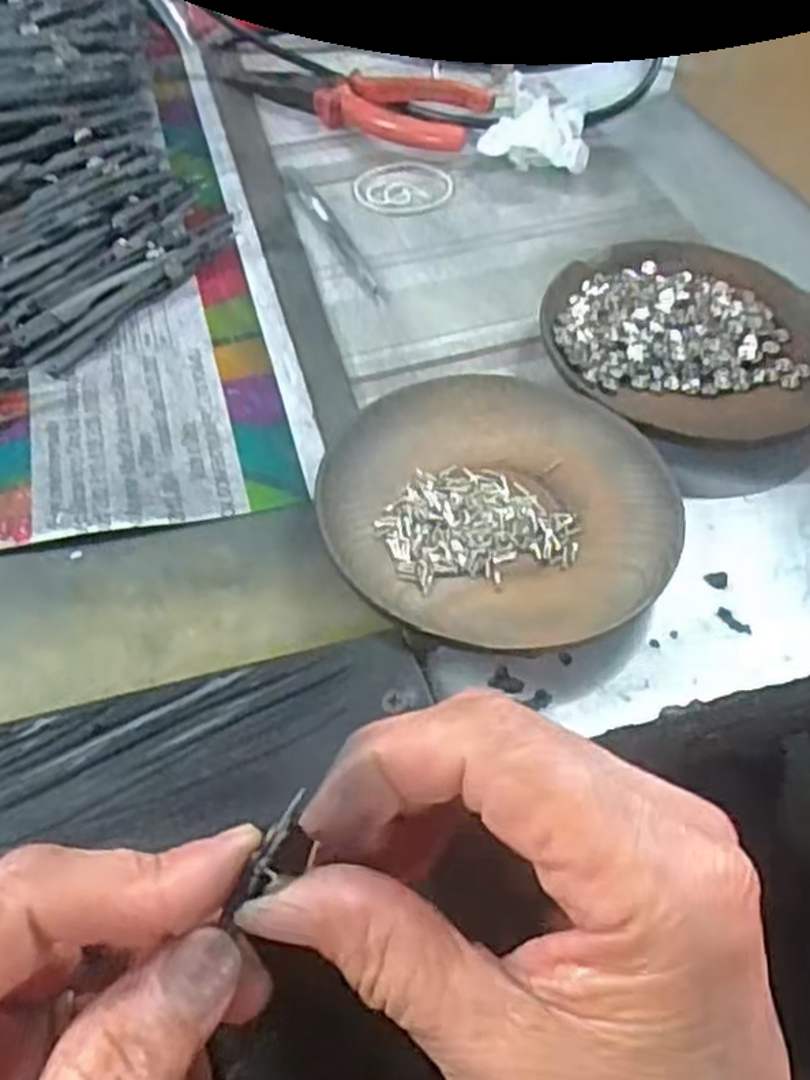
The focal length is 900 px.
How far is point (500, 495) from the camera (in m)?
0.293
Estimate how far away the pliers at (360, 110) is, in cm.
46.9
